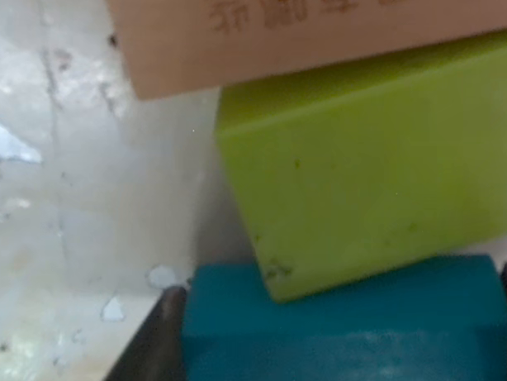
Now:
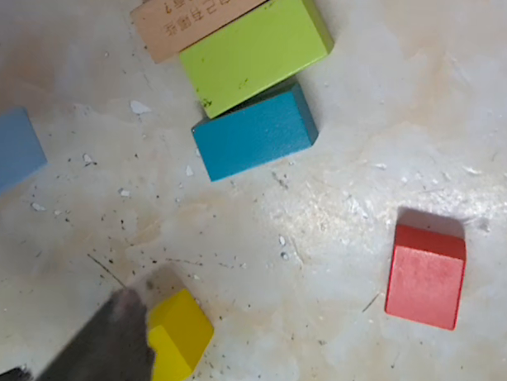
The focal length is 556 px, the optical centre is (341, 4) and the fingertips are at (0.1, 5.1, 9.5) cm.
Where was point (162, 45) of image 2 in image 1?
[179, 48]
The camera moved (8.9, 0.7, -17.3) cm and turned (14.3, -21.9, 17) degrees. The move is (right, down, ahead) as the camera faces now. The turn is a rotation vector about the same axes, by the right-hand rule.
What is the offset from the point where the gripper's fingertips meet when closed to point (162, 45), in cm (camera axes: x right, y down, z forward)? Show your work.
In image 1: (179, 48)
Lens distortion: small
With the camera's turn undone = (179, 48) rotated by (-14.3, 21.9, -17) degrees = (433, 205)
Disparity in x = 433 - 162 = 271 px
Pixels from centre = 433 - 341 = 92 px
Depth = (focal length · move right - pixels from centre · move ahead) / disparity = (556 · 8.9 - 92 · (-17.3)) / 271 = (4948.4 - (-1591.6)) / 271 = 6540 / 271 = 24.1 cm
Right of the camera ≈ -7.8 cm
Down from the camera ≈ 1.6 cm
Offset = (right, down, depth) - fingertips = (-7.8, 1.6, 24.1) - (0.1, 5.1, 9.5) = (-7.9, -3.5, 14.6) cm
Between the fingers? no
